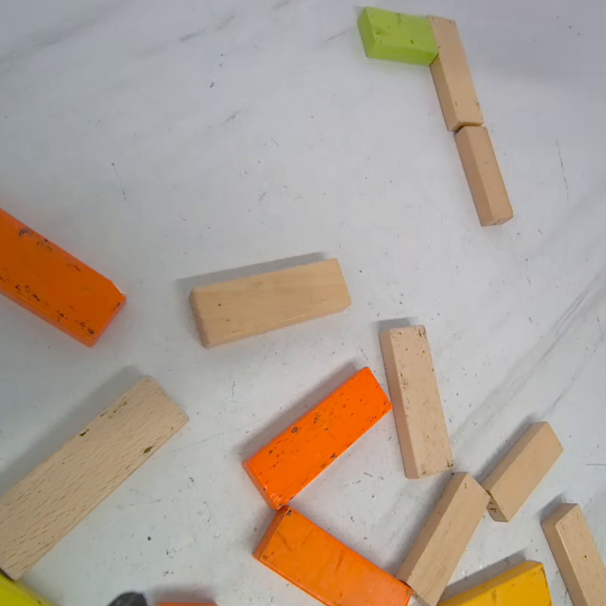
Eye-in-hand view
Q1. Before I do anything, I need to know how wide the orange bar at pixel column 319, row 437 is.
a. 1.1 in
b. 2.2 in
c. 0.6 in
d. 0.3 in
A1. a.

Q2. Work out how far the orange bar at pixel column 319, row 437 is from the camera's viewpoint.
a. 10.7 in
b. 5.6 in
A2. a.

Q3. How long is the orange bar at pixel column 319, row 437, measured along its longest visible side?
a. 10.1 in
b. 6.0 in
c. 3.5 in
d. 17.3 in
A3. c.

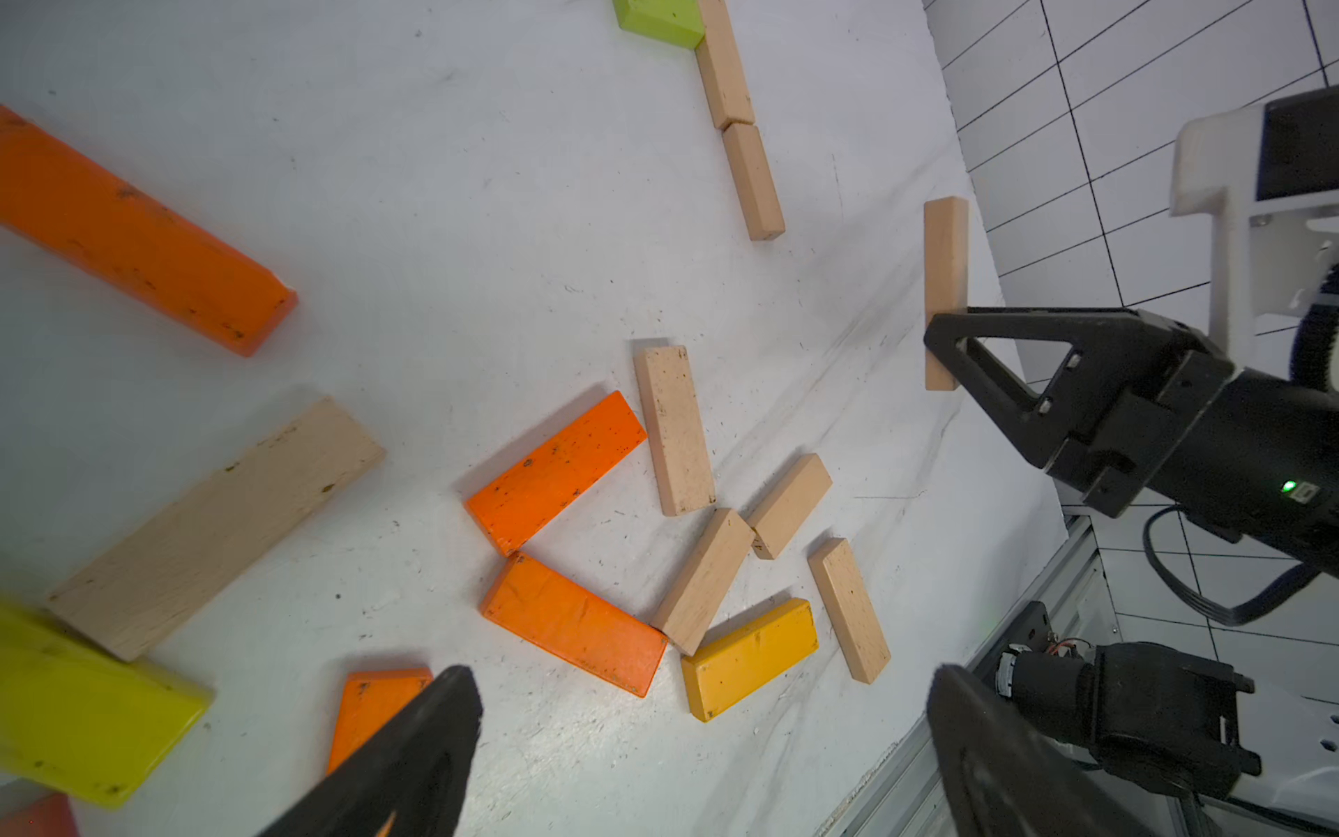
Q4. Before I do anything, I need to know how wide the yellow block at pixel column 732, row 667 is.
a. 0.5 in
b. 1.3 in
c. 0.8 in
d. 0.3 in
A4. b.

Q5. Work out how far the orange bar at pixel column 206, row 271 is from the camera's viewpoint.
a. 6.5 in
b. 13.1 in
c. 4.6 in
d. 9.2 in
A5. a.

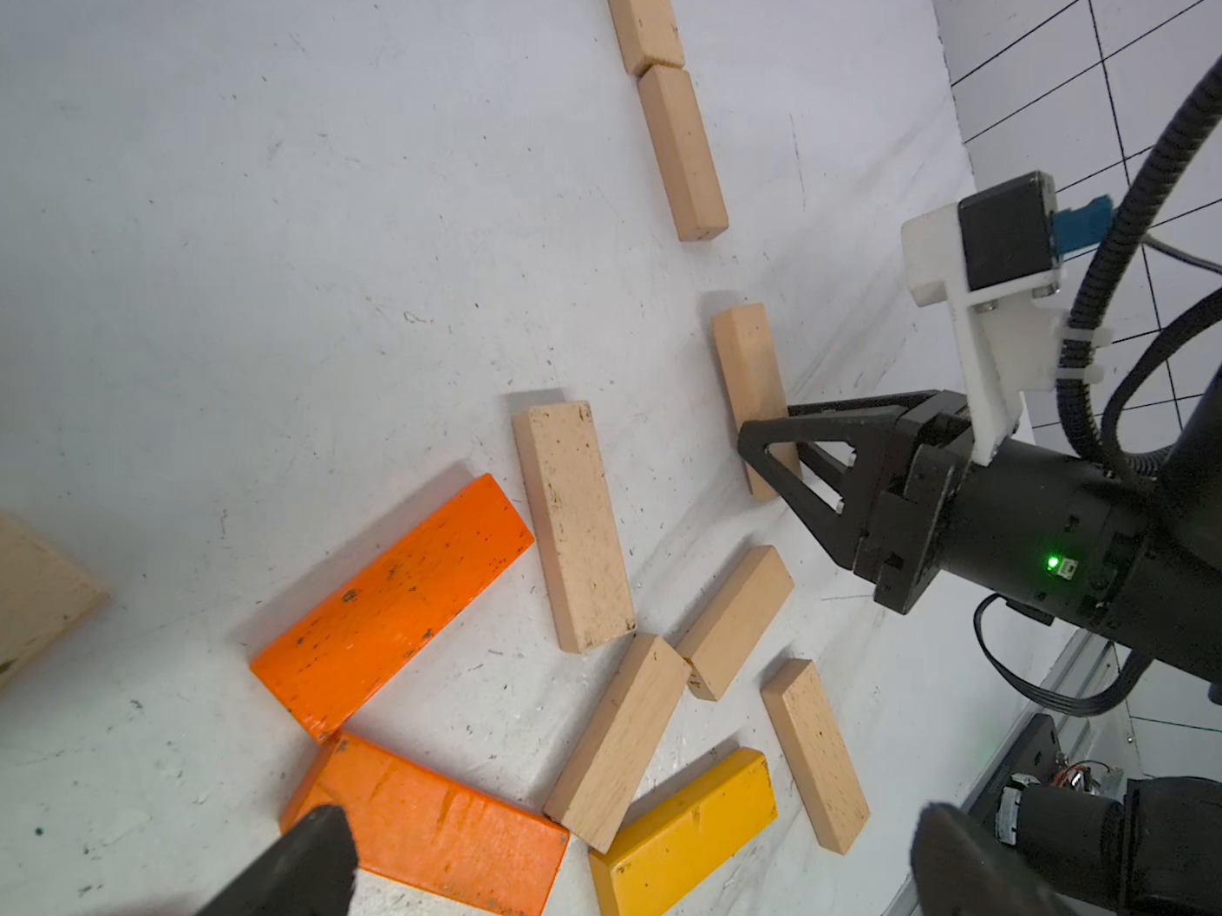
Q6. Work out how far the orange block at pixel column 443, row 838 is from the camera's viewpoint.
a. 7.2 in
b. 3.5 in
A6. a.

